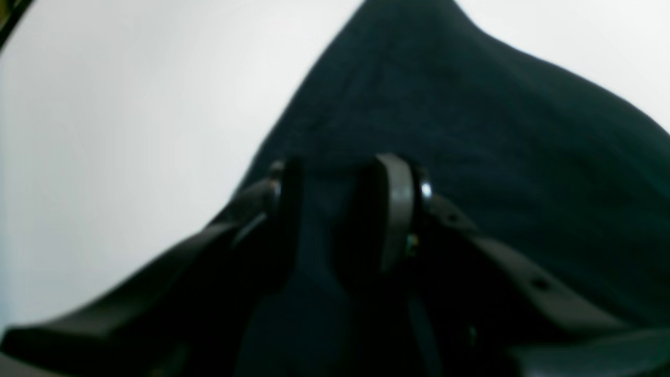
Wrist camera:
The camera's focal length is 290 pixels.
**Checking: how far is the spot at <184, 57> from the spot at <639, 55>?
a. 12 cm b. 24 cm**
b.

**What is the distance between the camera and the spot at <639, 55>?
a. 2 cm b. 4 cm c. 14 cm d. 8 cm**
c.

**Give the depth of the spot at <522, 140> relative to the camera.
a. 6 cm b. 3 cm c. 13 cm**
c.

**Estimate depth: the spot at <184, 57>.
a. 7 cm b. 33 cm c. 15 cm**
c.

**I'd like to know the distance between the spot at <36, 56> and the spot at <522, 140>.
a. 6 cm b. 12 cm c. 26 cm d. 3 cm**
c.

**The spot at <619, 50> from the spot at <64, 179>, distance?
a. 19 cm b. 29 cm**
b.

**For this image, determine the depth of the spot at <619, 50>.
a. 14 cm b. 29 cm**
a.

